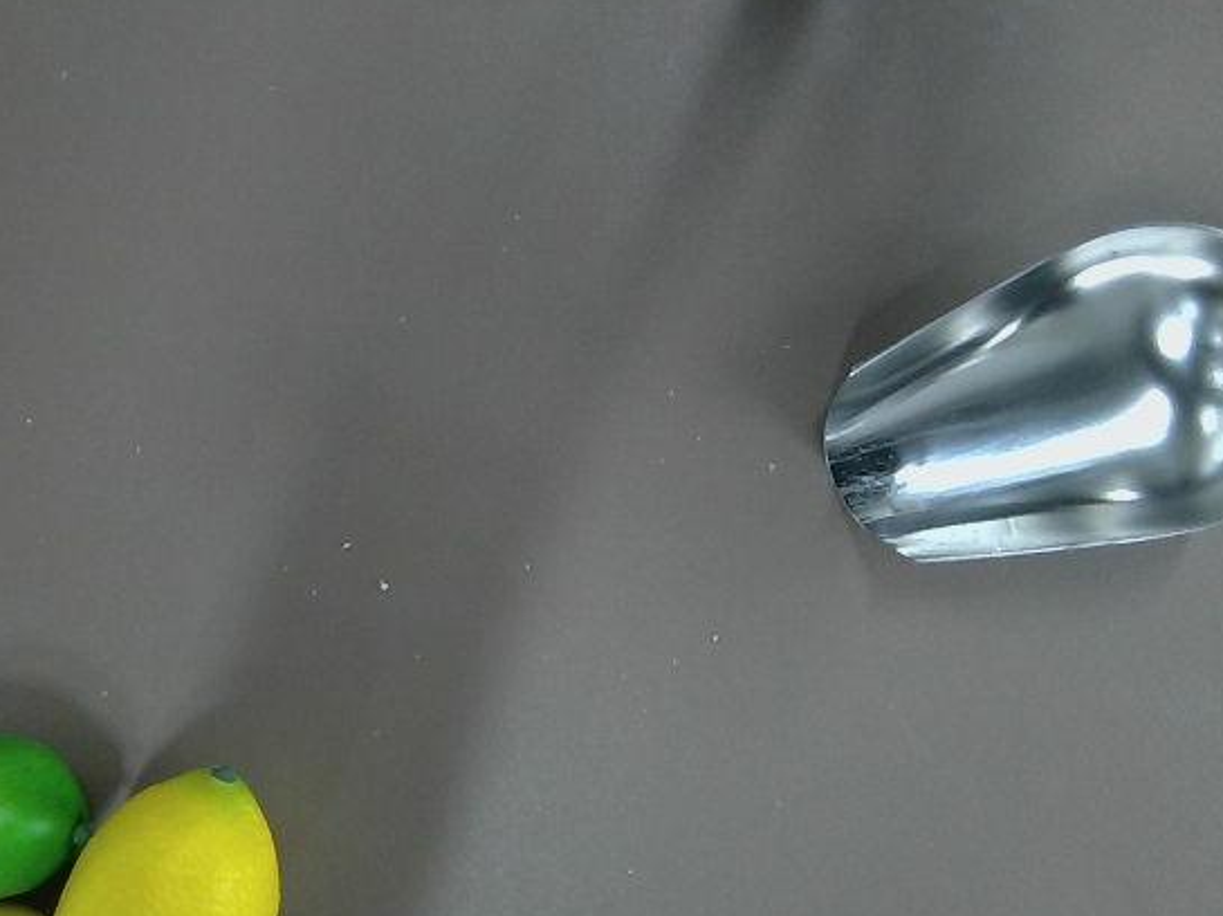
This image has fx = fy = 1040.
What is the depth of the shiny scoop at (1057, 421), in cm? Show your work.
Actual size ~ 9.6 cm
Edge pixels: (1038, 262), (1072, 548)
Size in the image = sqrt((1072 - 1038)**2 + (548 - 262)**2) = 288 px
Depth = focal length * actual size / size in the image = 1040 * 9.6 / 288 = 34.7 cm
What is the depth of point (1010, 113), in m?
0.36
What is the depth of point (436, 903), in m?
0.36
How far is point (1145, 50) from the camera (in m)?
0.36
